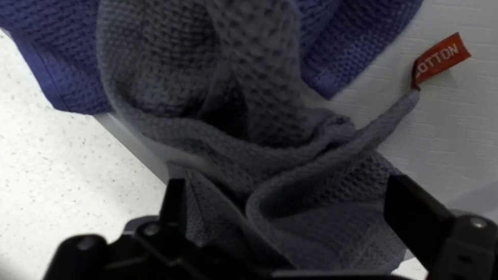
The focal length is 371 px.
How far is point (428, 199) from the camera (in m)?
0.130
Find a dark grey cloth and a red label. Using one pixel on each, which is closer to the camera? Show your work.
Dark grey cloth: pixel (263, 83), depth ≈ 13.2 cm
Red label: pixel (441, 58), depth ≈ 18.3 cm
Comparison: 13.2 < 18.3
Answer: dark grey cloth
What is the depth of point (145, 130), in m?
0.152
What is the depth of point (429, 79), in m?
0.202
